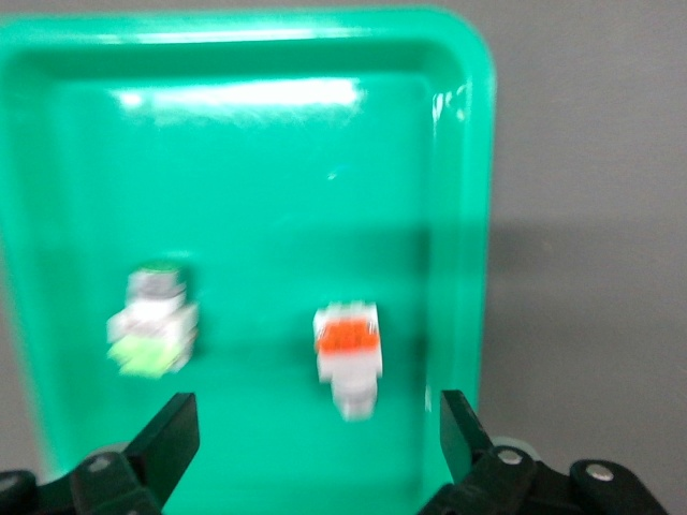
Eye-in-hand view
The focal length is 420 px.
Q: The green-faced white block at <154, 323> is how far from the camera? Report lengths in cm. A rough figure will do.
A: 24 centimetres
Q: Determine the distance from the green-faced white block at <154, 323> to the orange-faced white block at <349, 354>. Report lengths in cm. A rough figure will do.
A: 11 centimetres
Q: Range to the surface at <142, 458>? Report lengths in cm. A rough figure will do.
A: 11 centimetres
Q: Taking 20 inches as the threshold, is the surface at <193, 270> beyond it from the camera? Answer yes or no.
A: no
